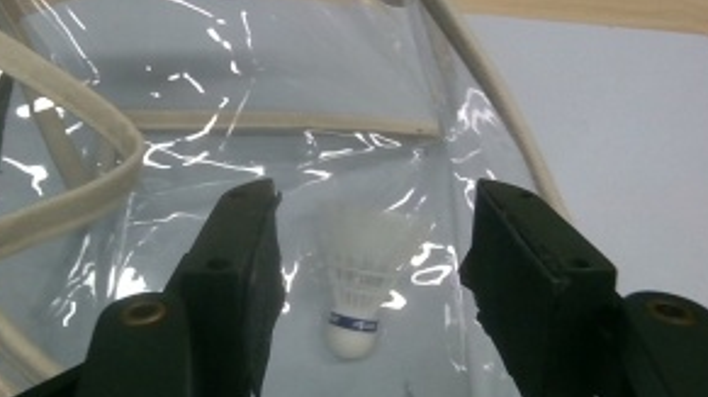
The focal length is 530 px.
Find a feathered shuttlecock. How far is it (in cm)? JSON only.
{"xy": [371, 239], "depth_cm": 30.7}
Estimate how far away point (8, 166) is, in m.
0.28
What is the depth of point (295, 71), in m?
0.33
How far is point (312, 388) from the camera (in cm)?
27.7
